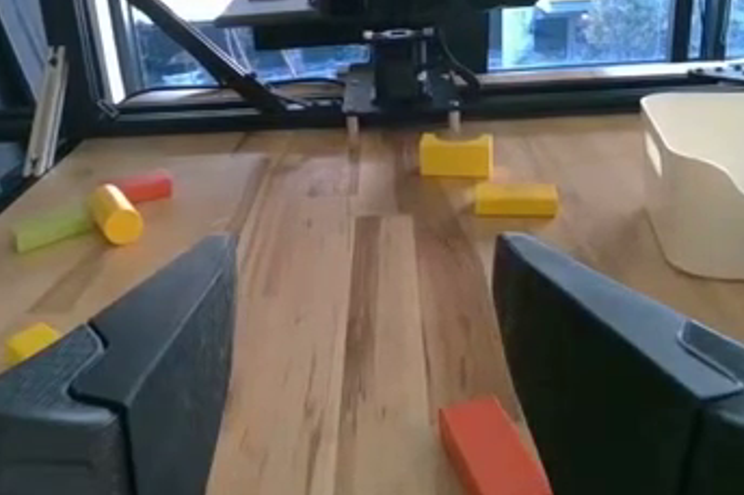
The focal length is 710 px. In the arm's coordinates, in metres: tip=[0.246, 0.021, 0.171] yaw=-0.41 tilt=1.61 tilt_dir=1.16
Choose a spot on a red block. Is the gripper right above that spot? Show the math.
Red block: pixel (502, 478)
Going straight down, the gripper lands: below the picture
Gap right in the picture ≈ 0.056 m
Gap up in the picture ≈ 0.131 m
Picture right, in the arm's axes = (cos(yaw), sin(yaw)) = (cos(-0.41), sin(-0.41)) = (0.917, -0.399)
Picture up, in the arm's axes = (-sin(yaw), cos(yaw)) = (0.399, 0.917)
Move = gap right × picture right + gap up × picture up = 0.056 × (0.917, -0.399) + 0.131 × (0.399, 0.917) = (0.104, 0.098) m
Goal = tip + move = (0.246, 0.021) + (0.104, 0.098) = (0.350, 0.119) m
Length of the move = √(0.104² + 0.098²) = 0.143 m
Lined up (within 0.02 m)? 0.143 ≥ 0.02, so no
